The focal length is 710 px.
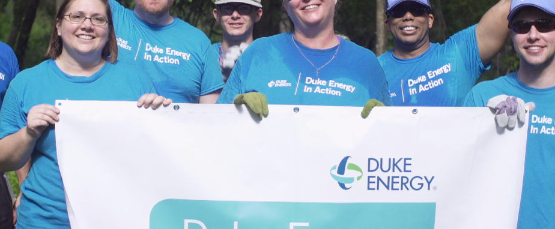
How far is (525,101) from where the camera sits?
10.3 feet

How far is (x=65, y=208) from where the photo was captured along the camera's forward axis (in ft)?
9.60

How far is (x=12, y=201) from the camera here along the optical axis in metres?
3.65

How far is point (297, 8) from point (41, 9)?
1441 centimetres

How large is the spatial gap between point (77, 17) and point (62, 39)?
12 centimetres

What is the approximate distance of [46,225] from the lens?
2914 mm

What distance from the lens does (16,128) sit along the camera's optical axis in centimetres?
289

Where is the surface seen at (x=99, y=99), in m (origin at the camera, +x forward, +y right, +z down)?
(2.99, -0.76, -0.06)

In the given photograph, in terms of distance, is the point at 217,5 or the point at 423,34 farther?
the point at 217,5

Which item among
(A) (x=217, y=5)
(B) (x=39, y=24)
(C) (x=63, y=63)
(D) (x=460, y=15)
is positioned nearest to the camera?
(C) (x=63, y=63)

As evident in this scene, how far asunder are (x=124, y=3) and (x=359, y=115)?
605 centimetres

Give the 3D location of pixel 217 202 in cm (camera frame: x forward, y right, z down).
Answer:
(298, -25, 37)

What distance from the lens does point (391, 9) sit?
386 cm

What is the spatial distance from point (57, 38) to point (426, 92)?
1862 mm

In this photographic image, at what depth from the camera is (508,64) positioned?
9.30m

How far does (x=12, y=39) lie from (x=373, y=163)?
25.5 ft

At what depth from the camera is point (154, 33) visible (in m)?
3.79

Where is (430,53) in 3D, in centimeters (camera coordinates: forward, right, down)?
(385, 82, -33)

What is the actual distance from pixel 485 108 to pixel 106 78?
5.34 ft

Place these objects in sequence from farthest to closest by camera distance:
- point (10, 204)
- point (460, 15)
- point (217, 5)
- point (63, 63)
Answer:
point (460, 15) → point (217, 5) → point (10, 204) → point (63, 63)

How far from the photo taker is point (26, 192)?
2971 millimetres

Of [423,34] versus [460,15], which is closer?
[423,34]
